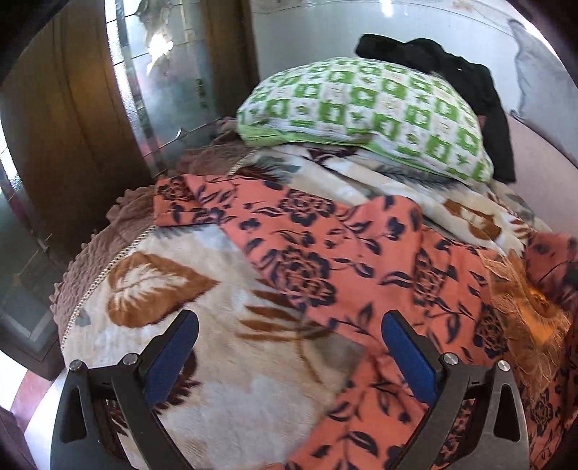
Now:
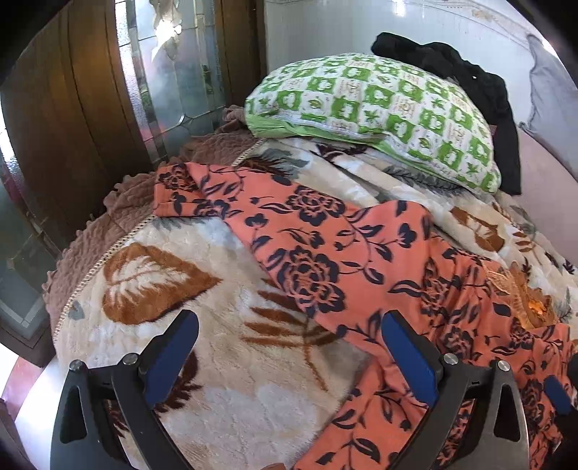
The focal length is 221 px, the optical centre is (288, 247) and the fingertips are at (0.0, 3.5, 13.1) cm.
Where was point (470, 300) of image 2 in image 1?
[467, 289]
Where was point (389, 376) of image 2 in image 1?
[384, 367]
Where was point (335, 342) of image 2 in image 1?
[328, 336]
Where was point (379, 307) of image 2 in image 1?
[370, 300]
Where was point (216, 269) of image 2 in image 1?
[213, 272]
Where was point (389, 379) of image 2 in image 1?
[384, 371]
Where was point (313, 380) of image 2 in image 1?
[307, 373]
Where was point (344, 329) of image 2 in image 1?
[336, 322]
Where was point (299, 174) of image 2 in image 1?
[291, 179]
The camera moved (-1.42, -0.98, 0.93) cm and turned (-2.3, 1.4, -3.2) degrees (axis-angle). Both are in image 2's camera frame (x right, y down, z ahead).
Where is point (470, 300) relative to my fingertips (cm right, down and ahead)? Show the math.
In image 1: (467, 289)
Lens distortion: too large to triangulate
Depth ≈ 16.8 cm
Right of the camera ≈ 19.0 cm
Down from the camera ≈ 5.5 cm
Offset = (right, down, depth) − fingertips = (19.0, 5.5, 16.8) − (0.0, 3.5, 13.1) = (19.0, 2.0, 3.7) cm
Would the fingertips close on that exact spot? no
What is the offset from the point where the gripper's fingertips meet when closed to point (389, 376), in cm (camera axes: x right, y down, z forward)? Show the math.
In image 1: (384, 367)
Lens distortion: too large to triangulate
Depth ≈ 14.3 cm
Right of the camera ≈ 8.2 cm
Down from the camera ≈ 10.4 cm
Offset = (right, down, depth) − fingertips = (8.2, 10.4, 14.3) − (0.0, 3.5, 13.1) = (8.2, 6.9, 1.2) cm
Would the fingertips close on that exact spot? no
